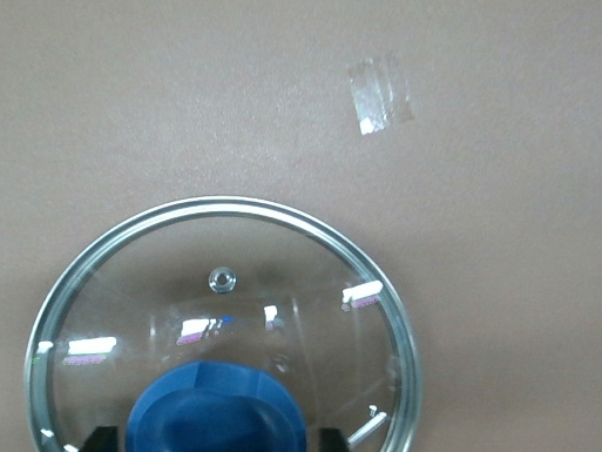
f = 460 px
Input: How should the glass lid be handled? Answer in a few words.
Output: Gently, lifting it by the knob
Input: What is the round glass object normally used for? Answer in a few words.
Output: Covering a pot or pan
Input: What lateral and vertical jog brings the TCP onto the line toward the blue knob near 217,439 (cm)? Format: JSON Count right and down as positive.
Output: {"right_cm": 0.0, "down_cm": -0.3}
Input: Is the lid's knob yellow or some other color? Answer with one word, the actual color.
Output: Blue
